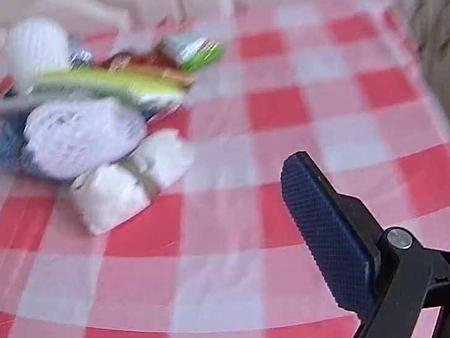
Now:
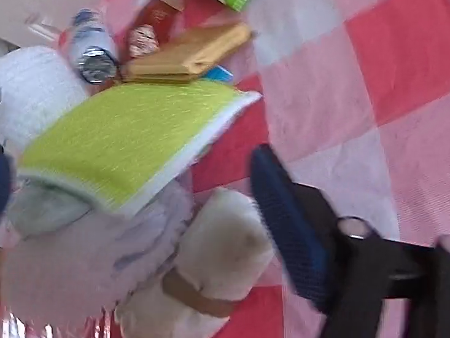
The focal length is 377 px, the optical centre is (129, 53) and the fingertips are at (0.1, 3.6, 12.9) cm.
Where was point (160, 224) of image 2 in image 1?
[125, 137]
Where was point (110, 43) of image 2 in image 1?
[91, 59]
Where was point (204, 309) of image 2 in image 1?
[144, 186]
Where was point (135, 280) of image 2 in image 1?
[100, 161]
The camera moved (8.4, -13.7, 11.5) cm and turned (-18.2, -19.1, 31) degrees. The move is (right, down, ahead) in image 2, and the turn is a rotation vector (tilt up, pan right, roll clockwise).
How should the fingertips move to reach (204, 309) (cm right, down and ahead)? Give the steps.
In image 1: (144, 186)
Lens distortion: too large to triangulate
Depth ≈ 13.3 cm
Right of the camera ≈ 3.2 cm
Down from the camera ≈ 11.0 cm
Offset = (right, down, depth) − fingertips = (3.2, 11.0, 13.3) − (0.1, 3.6, 12.9) = (3.1, 7.4, 0.4) cm
Between the fingers? no
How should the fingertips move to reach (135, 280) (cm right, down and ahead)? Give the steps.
In image 1: (100, 161)
Lens distortion: too large to triangulate
Depth ≈ 14.5 cm
Right of the camera ≈ 0.3 cm
Down from the camera ≈ 10.0 cm
Offset = (right, down, depth) − fingertips = (0.3, 10.0, 14.5) − (0.1, 3.6, 12.9) = (0.2, 6.4, 1.6) cm
Between the fingers? no
